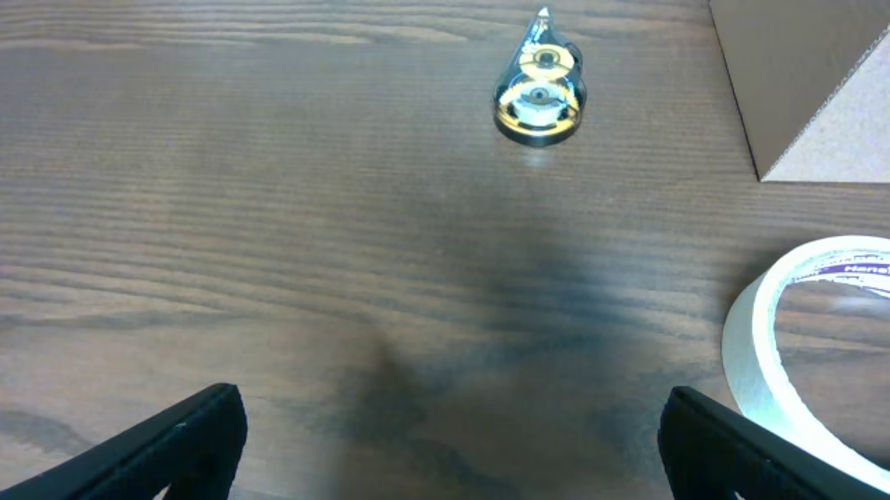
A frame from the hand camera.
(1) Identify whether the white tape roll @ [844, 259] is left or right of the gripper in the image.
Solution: right
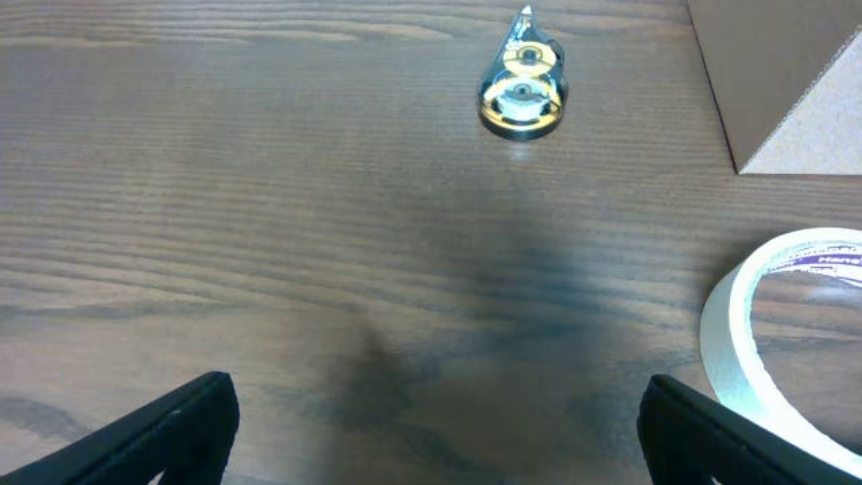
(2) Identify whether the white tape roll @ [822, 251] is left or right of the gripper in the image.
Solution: right
